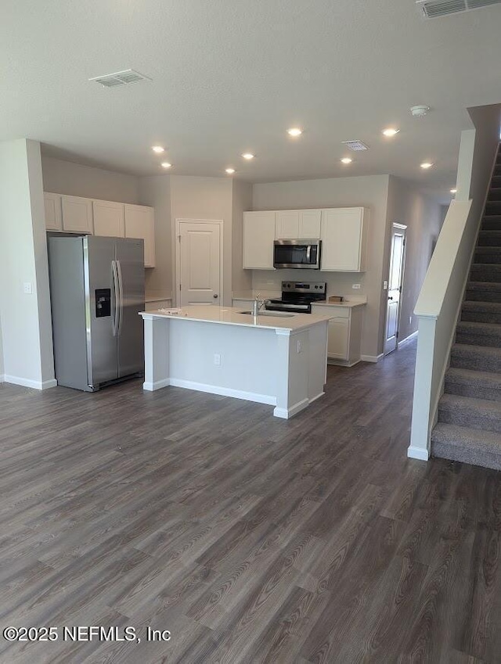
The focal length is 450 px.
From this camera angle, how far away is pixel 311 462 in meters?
3.47

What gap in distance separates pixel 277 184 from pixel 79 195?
309 cm

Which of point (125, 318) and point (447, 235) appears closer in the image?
point (447, 235)

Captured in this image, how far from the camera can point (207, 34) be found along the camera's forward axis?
2.47 meters

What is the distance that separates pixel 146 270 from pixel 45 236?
218 centimetres

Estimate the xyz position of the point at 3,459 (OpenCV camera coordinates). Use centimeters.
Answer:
(-189, 98, 343)

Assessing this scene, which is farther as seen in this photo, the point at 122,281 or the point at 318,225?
the point at 318,225

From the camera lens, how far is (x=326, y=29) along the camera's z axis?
94.4 inches

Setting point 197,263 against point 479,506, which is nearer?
point 479,506

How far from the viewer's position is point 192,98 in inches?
137

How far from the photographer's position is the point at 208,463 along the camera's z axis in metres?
3.42

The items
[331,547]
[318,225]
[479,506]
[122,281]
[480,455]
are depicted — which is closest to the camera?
[331,547]

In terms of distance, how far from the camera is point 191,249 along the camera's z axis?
6.95 m

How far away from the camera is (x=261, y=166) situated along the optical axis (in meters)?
6.02

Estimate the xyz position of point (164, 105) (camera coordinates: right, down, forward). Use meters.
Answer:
(-0.70, -1.84, 3.64)

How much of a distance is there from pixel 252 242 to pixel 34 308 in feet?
11.6

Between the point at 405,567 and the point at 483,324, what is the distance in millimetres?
2974

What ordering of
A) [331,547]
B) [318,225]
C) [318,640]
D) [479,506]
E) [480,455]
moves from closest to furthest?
[318,640] → [331,547] → [479,506] → [480,455] → [318,225]

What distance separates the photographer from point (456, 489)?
308 centimetres

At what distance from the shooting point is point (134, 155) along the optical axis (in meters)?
5.45

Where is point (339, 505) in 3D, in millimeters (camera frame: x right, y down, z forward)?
(567, 1109, 2865)

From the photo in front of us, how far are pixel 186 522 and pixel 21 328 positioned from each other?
369cm

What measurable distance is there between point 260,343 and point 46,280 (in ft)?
8.43
